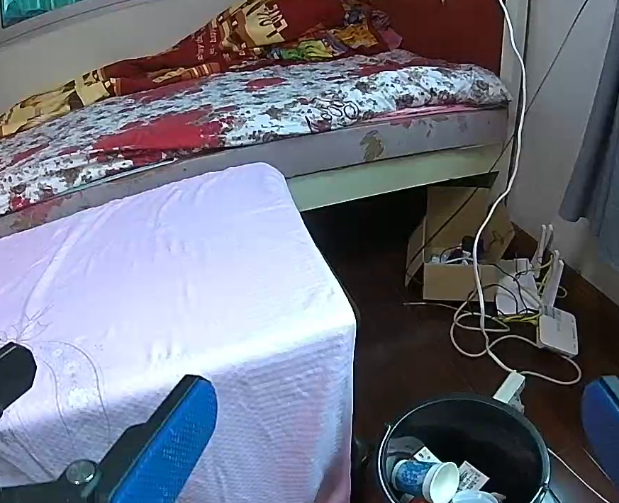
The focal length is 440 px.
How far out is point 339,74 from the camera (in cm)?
133.4

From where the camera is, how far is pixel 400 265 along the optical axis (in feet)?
4.264

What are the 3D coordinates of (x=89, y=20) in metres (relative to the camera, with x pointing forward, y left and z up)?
(1.859, 1.233, 1.185)

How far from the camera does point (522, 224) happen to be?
1237mm

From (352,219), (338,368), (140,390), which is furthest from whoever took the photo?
(352,219)

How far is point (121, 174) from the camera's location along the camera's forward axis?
904mm

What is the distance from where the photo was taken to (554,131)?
1007 millimetres

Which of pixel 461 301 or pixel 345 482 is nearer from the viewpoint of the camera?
pixel 345 482

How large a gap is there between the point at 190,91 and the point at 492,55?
963 mm

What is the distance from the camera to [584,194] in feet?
2.552

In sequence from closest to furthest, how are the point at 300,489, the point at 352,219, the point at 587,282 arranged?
the point at 300,489
the point at 587,282
the point at 352,219

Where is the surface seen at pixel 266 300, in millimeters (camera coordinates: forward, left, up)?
(542, 54, -60)

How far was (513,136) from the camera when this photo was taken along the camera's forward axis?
3.760ft

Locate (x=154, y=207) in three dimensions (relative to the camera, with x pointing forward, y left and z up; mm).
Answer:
(814, 308, 83)

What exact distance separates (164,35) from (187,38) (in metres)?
0.208

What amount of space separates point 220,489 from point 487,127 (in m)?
1.090

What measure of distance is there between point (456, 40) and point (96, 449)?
1.443m

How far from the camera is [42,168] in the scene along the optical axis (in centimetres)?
86.5

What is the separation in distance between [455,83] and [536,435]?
895 millimetres

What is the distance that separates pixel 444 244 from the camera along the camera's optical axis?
128.8cm

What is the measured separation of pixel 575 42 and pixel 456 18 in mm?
477

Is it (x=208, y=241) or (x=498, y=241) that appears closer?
(x=208, y=241)
